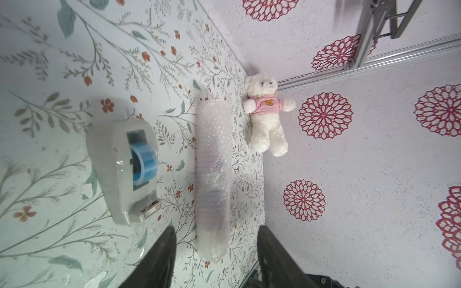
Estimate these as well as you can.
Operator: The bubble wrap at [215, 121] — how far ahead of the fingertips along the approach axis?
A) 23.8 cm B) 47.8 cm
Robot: A
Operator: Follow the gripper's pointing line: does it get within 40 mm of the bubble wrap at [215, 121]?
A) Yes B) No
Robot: A
